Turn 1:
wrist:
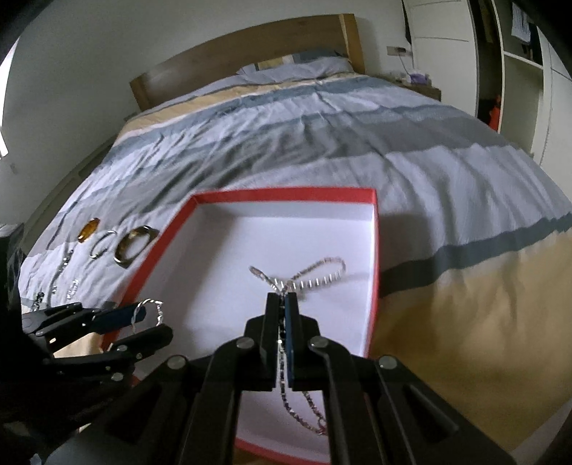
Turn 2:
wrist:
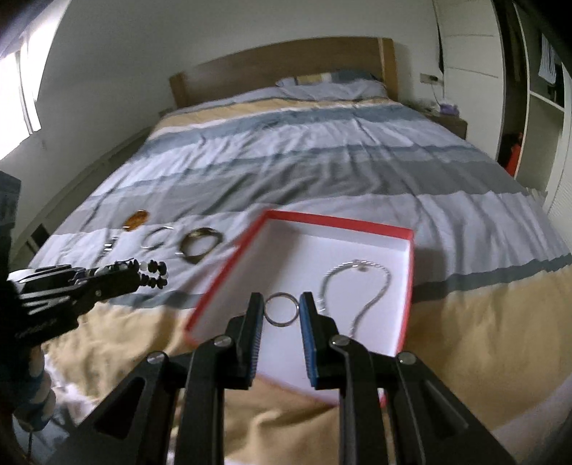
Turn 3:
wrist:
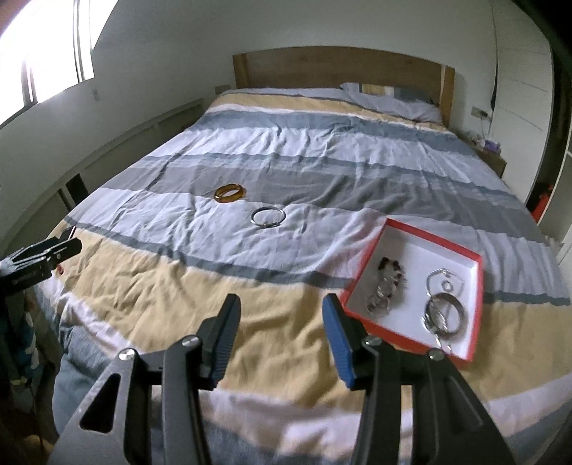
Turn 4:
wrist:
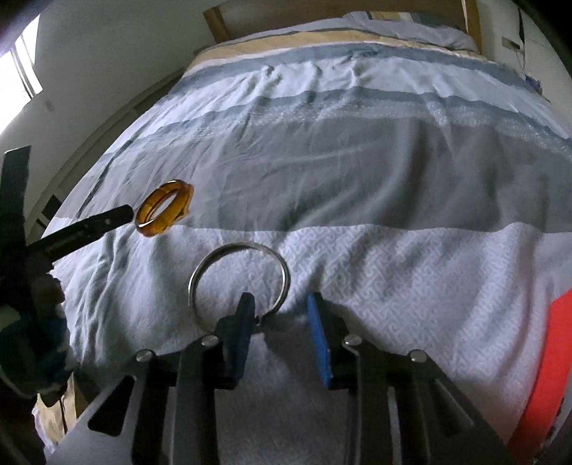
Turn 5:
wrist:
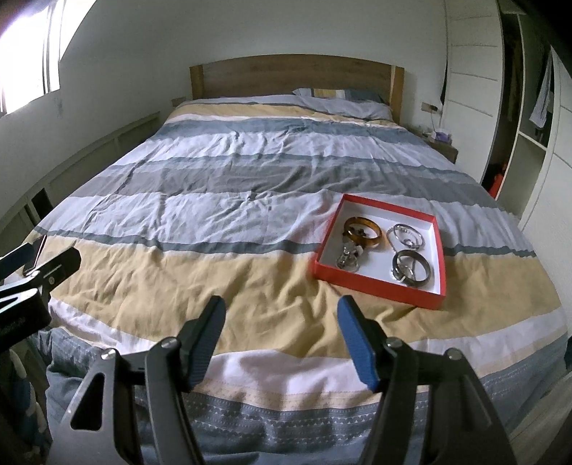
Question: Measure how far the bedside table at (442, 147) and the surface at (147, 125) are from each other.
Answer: approximately 104.9 in

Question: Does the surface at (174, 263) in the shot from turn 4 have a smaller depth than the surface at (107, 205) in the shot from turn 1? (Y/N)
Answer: Y

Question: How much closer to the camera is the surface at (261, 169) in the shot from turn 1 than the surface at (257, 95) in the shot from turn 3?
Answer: 40.6 in

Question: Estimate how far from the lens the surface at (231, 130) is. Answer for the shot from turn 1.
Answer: approximately 21.4 in

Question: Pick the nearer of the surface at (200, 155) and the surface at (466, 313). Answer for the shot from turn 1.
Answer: the surface at (466, 313)

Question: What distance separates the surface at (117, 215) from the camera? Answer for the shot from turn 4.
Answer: approximately 6.3 in

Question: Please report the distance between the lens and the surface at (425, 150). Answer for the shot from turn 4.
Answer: approximately 6.5 in

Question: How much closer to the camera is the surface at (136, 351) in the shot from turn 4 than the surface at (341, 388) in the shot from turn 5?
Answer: 2.7 in

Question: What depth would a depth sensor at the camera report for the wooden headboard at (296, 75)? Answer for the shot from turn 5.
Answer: approximately 58.7 in

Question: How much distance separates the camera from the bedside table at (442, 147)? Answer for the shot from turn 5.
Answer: approximately 56.0 in

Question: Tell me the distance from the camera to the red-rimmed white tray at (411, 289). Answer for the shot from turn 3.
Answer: approximately 12.0 in

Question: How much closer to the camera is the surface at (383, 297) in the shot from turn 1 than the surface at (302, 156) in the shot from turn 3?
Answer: 20.6 in

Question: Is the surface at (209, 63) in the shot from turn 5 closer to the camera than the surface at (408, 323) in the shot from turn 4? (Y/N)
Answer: N

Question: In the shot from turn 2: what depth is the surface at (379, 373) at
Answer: approximately 2.3 in

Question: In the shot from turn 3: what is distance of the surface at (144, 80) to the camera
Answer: approximately 44.7 in

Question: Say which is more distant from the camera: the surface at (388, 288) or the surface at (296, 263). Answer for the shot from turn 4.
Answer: the surface at (296, 263)

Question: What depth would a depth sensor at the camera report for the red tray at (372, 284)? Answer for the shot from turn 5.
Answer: approximately 11.3 in

